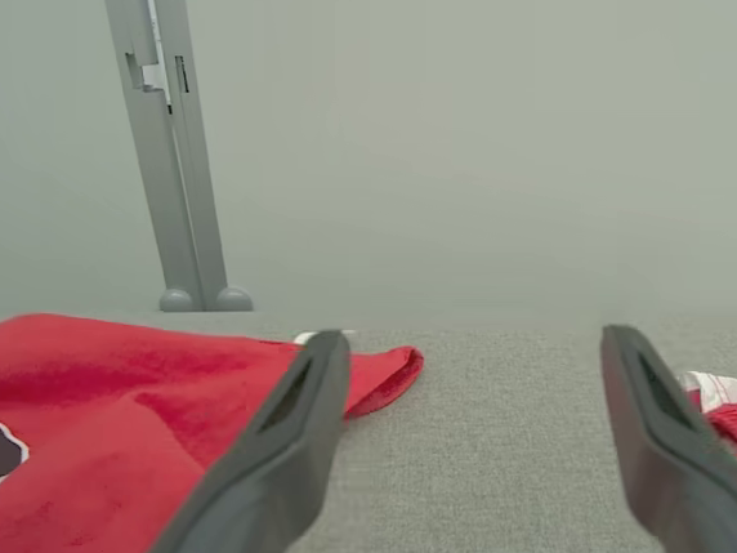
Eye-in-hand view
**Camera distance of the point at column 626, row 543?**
24.7 cm

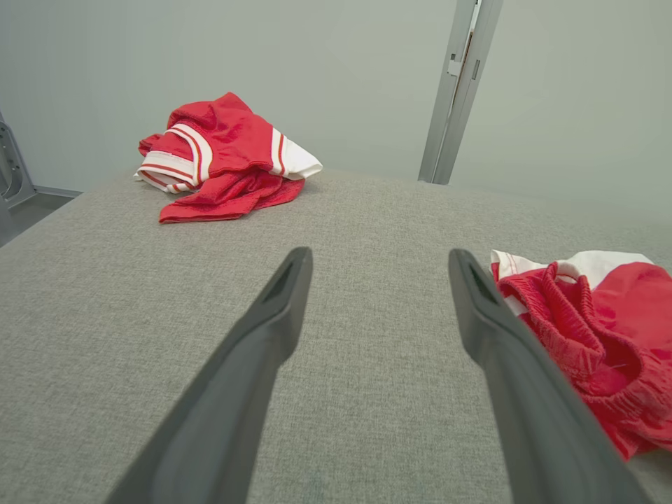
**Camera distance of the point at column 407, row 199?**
38.9 cm

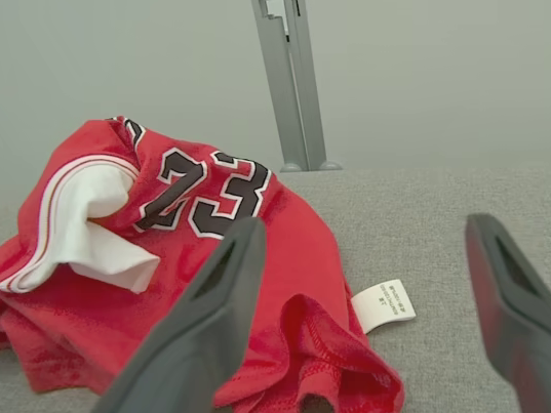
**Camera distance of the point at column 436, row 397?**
23.3 cm

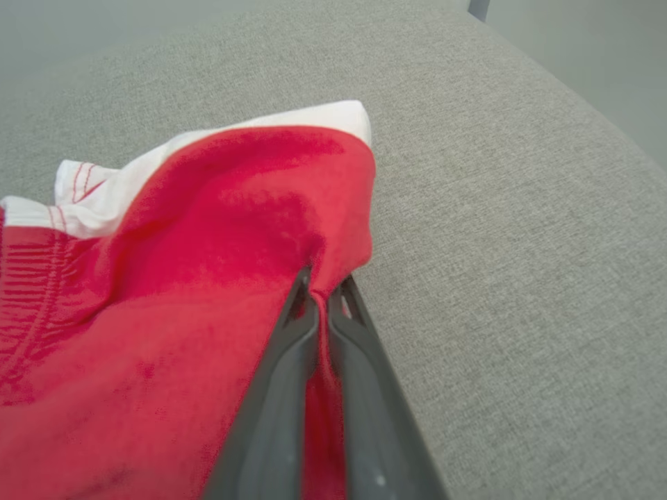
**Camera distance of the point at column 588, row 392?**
13.9 cm

